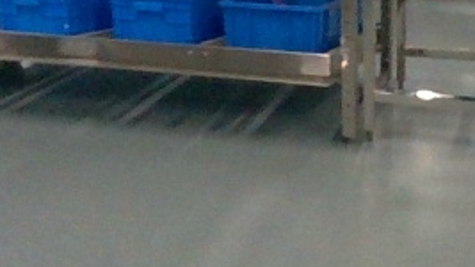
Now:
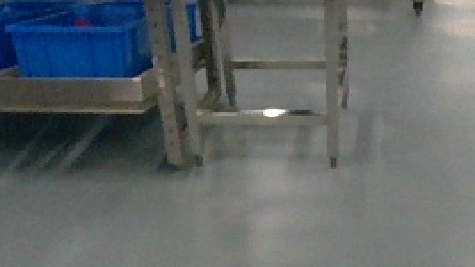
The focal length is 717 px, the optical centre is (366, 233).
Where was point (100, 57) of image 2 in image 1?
[296, 34]
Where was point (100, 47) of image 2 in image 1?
[297, 25]
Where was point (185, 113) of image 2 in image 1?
[363, 90]
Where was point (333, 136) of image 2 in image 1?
out of view
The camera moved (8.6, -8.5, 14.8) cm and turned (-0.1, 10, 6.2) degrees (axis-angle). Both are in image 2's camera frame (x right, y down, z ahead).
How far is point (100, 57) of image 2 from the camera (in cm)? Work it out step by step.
Match in image 1: (296, 34)
Lens distortion: small
Without the rotation = (296, 34) rotated by (0.1, -10, -6.2) degrees = (144, 41)
Parallax in x = 144 - 100 = 44 px
Pixels from centre = 144 - 366 = -222 px
Depth = (focal length × move right - pixels from centre × move ahead) / parallax = (717 × 8.6 - (-222) × 14.8) / 44 = (6166.2 - (-3285.6)) / 44 = 9451.8 / 44 = 214.8 cm
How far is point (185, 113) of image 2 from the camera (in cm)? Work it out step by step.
Match in image 1: (363, 90)
Lens distortion: small
Without the rotation = (363, 90) rotated by (0.1, -10, -6.2) degrees = (221, 94)
Parallax in x = 221 - 185 = 36 px
Pixels from centre = 221 - 366 = -145 px
Depth = (focal length × move right - pixels from centre × move ahead) / parallax = (717 × 8.6 - (-145) × 14.8) / 36 = (6166.2 - (-2146)) / 36 = 8312.2 / 36 = 230.9 cm
